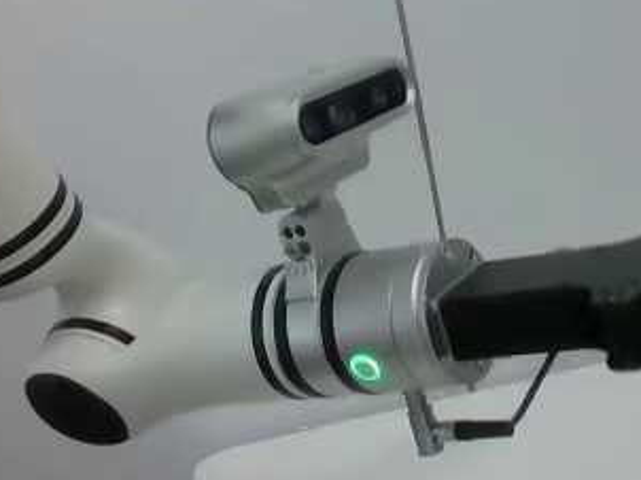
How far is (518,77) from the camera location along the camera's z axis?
85.9cm

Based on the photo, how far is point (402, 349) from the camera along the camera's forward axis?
538 millimetres

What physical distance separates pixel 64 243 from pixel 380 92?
161 millimetres

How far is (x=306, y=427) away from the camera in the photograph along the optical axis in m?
0.892

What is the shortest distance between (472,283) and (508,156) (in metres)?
0.350

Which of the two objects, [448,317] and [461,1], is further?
[461,1]

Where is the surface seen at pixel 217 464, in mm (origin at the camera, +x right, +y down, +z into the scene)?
(-68, 149, 879)

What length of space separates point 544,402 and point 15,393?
34.6cm

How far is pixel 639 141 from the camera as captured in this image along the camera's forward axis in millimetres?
873

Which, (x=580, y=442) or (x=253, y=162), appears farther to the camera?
(x=580, y=442)

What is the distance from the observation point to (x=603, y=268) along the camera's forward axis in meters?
0.500

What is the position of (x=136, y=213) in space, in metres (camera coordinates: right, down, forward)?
(-0.119, -0.018, 0.856)

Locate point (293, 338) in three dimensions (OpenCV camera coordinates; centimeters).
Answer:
(-1.1, 4.3, 56.8)

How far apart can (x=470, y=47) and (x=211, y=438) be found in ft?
1.032

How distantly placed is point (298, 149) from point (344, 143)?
0.025 m

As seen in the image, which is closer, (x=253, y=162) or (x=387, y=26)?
(x=253, y=162)

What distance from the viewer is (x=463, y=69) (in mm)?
855

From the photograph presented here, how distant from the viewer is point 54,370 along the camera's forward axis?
62.0 cm

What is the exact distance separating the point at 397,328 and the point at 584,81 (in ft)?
1.271

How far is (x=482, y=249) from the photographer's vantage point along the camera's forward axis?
876 mm

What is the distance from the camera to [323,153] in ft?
1.785
